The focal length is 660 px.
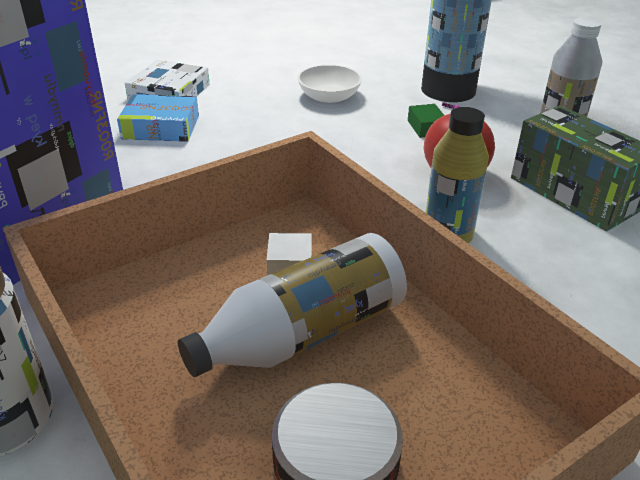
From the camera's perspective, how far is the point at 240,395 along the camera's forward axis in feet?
1.614

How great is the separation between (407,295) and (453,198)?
0.334 feet

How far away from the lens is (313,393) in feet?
1.477

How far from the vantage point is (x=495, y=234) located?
25.94 inches

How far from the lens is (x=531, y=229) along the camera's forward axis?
0.666 metres

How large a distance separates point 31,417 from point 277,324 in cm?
17.8

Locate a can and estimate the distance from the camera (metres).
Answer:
[336,436], 0.423 metres

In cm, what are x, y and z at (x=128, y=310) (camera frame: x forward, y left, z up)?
(56.2, 16.3, -6.0)

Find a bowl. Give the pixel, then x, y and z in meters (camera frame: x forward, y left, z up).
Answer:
(329,81), at (0.921, -0.013, 0.221)

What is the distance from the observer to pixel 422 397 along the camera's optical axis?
49.3cm

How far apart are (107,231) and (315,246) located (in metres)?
0.191

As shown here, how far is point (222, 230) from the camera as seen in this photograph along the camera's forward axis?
2.144 feet

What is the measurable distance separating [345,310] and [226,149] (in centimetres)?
34.9

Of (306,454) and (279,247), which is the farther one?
(279,247)

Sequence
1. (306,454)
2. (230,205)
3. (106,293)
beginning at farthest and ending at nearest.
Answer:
(230,205)
(106,293)
(306,454)

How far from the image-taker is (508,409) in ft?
1.591

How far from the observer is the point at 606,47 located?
105.7cm

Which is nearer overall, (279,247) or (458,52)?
(279,247)

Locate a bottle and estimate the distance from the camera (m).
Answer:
(299, 307), 0.486 m

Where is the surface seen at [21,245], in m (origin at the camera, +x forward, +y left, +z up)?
(0.515, 0.233, -0.004)

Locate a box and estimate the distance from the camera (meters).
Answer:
(580, 166), 0.661 meters
